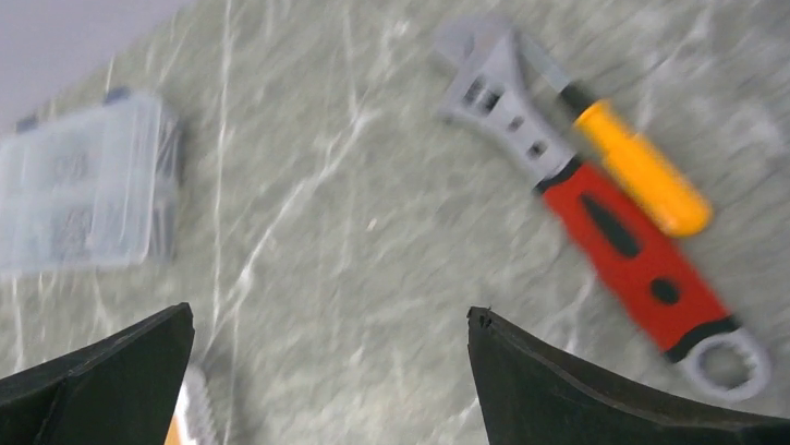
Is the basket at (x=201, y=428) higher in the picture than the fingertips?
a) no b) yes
a) no

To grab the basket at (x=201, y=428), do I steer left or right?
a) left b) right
a) left

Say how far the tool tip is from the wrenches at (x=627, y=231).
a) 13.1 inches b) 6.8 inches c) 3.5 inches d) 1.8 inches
b) 6.8 inches

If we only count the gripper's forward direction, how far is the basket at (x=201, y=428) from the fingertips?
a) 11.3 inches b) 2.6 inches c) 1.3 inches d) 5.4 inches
c) 1.3 inches

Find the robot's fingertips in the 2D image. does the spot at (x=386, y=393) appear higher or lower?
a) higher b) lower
b) lower

